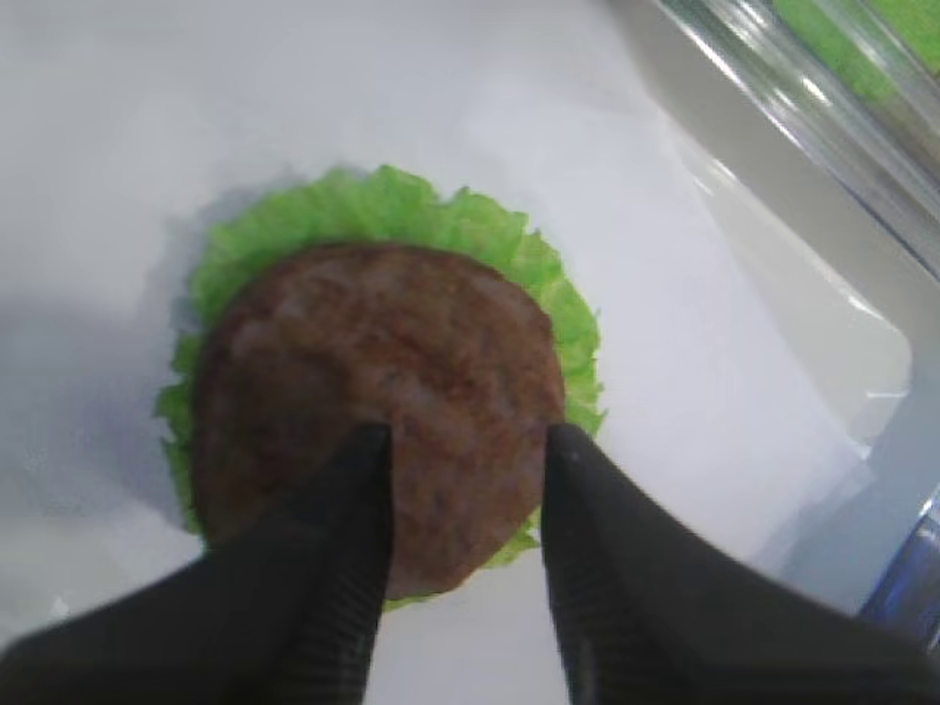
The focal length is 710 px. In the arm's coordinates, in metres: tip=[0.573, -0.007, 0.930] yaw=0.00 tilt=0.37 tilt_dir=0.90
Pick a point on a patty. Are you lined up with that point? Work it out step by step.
Patty: pixel (373, 389)
Where the gripper would land: (423, 419)
Error right in the picture: about -0.011 m
Error up in the picture: about 0.007 m
Picture right, in the arm's axes = (cos(yaw), sin(yaw)) = (cos(0.00), sin(0.00)) = (1.000, 0.000)
Picture up, in the arm's axes = (-sin(yaw), cos(yaw)) = (0.000, 1.000)
Move = error right * picture right + error up * picture up = -0.011 * (1.000, 0.000) + 0.007 * (0.000, 1.000) = (-0.011, 0.007) m
Target = tip + move = (0.573, -0.007) + (-0.011, 0.007) = (0.562, 0.000) m
Length of the move = sqrt((-0.011)^2 + 0.007^2) = 0.013 m
Lined up (within 0.02 m)? 0.013 < 0.02, so yes
